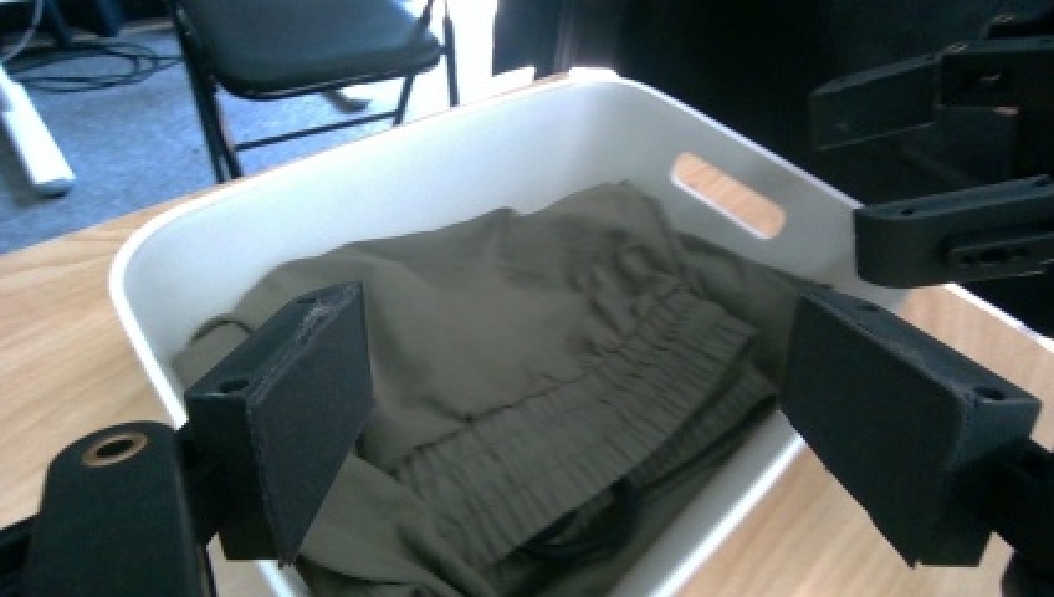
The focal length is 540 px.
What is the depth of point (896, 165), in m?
1.008
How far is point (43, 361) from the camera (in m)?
0.252
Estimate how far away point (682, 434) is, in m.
0.235
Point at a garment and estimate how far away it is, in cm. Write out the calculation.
Position in the image: (572, 371)
Edge pixels: (430, 233), (603, 515)
Span in pixels = √((603 - 430)² + (515 - 233)²) = 331 px
Physical span ≈ 16.0 cm
Depth = focal length · physical span / span in pixels = 540 · 16.0 / 331 = 26.1 cm
